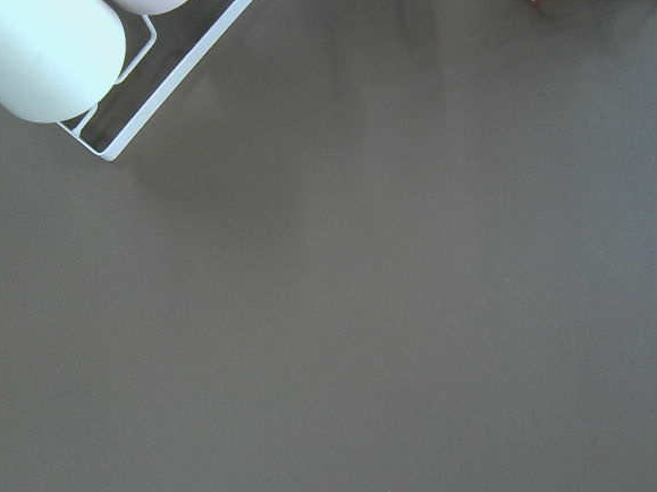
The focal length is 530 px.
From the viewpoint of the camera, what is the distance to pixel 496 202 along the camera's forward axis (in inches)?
13.15

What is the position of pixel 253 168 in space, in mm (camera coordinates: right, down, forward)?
(-49, -51, 346)

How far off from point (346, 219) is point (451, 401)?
13.0 centimetres

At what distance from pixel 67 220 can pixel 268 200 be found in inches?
5.20

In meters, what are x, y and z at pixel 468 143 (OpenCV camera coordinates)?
(0.090, -0.066, 0.340)

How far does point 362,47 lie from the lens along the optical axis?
35.3cm

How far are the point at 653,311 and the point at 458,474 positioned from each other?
0.509 ft

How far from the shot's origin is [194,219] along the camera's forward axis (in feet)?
1.126

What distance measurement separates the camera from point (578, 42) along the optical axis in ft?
1.135

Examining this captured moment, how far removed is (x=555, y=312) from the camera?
0.323 m

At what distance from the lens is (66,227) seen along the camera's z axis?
1.137 ft

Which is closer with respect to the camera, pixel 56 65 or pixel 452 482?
pixel 56 65

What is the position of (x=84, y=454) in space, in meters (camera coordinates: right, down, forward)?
(-0.150, 0.128, 0.326)

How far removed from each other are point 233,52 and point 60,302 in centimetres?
19.9

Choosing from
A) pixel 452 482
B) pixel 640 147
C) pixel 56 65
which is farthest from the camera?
pixel 640 147

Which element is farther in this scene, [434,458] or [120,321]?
[120,321]

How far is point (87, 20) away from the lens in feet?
0.812

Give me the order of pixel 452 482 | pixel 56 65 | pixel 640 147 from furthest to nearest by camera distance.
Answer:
pixel 640 147 → pixel 452 482 → pixel 56 65

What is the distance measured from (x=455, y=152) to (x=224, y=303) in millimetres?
177

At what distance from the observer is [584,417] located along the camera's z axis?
31.3cm

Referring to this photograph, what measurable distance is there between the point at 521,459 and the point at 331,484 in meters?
0.114

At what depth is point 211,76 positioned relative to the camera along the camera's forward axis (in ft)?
1.168

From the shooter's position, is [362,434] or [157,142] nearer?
[362,434]
